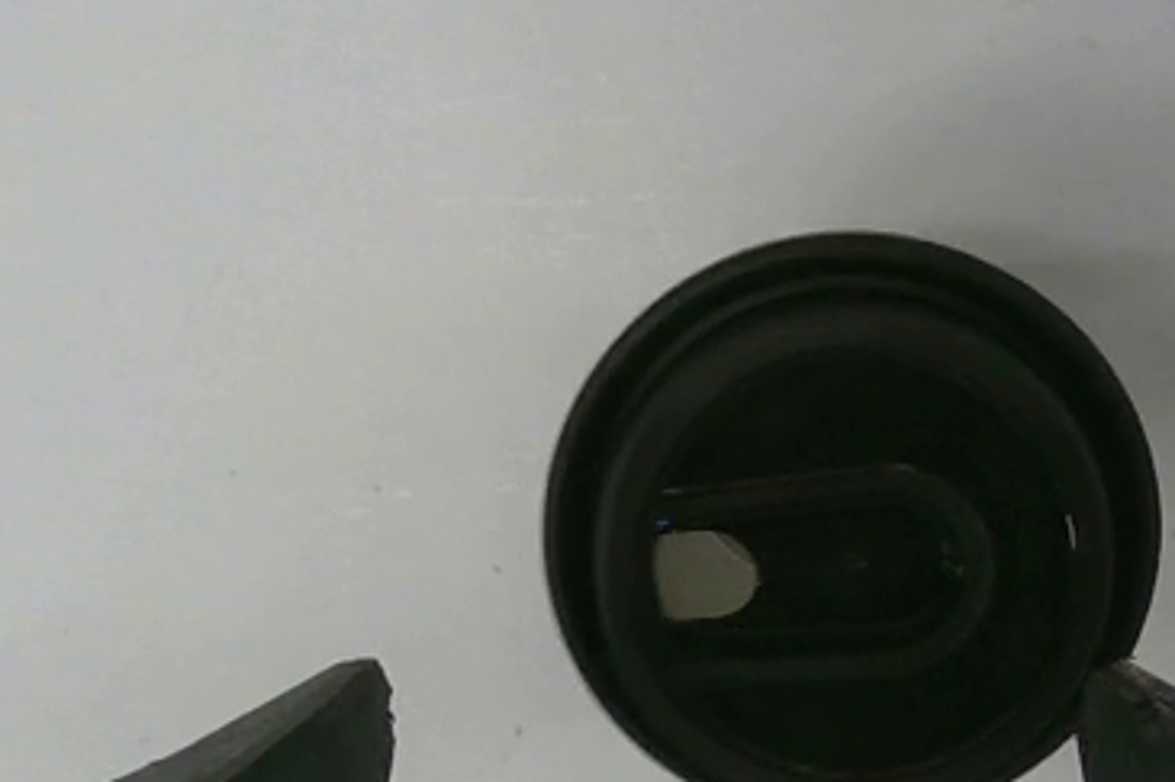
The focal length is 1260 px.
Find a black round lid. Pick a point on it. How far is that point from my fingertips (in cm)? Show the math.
Where the fingertips would meet: at (732, 684), depth ≈ 14.9 cm
Black round lid: at (851, 532), depth ≈ 17.6 cm
Ahead = object depth − fingertip depth = 17.6 − 14.9 = 2.7 cm
Right of the fingertips ≈ 1.6 cm
Down from the fingertips ≈ -1.8 cm
Distance = √(ahead² + right² + down²) = √(2.7² + 1.6² + (-1.8)²) = 3.6 cm
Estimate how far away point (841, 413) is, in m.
0.169
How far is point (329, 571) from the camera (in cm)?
28.8
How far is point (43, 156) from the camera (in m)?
0.265
